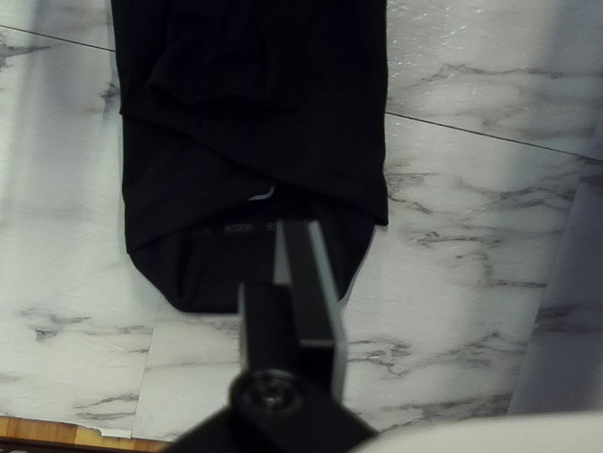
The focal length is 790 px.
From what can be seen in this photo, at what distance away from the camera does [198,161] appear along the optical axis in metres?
0.529

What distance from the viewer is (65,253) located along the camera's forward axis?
539 millimetres

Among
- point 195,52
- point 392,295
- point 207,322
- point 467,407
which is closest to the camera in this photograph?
point 195,52

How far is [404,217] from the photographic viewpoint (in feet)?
2.010

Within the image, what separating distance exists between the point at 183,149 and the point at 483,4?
0.244 meters

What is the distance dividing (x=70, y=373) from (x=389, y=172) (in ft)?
0.911

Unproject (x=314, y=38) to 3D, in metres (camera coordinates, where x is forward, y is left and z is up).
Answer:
(0.541, -0.007, 0.127)

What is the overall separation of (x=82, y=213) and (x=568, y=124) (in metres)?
0.375

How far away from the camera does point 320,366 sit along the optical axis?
0.367 feet

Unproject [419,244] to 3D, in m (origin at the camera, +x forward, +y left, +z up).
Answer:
(0.621, -0.088, -0.014)

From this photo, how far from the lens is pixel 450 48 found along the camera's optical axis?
0.593 m

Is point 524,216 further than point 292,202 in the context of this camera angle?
Yes

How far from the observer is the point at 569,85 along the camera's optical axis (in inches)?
24.75

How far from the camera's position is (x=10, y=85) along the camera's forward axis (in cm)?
50.3

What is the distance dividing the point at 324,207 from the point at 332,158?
37 millimetres

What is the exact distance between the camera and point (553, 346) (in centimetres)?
67.9

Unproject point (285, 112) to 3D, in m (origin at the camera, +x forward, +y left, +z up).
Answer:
(0.529, 0.012, 0.076)

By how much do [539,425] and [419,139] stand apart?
1.738 feet

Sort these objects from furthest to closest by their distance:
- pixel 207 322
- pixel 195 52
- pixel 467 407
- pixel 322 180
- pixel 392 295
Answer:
pixel 467 407 > pixel 392 295 > pixel 207 322 > pixel 322 180 > pixel 195 52

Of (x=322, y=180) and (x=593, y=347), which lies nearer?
(x=322, y=180)

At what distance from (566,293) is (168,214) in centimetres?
33.9

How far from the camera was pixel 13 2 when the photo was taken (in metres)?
0.493

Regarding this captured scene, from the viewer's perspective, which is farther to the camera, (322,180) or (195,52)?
(322,180)
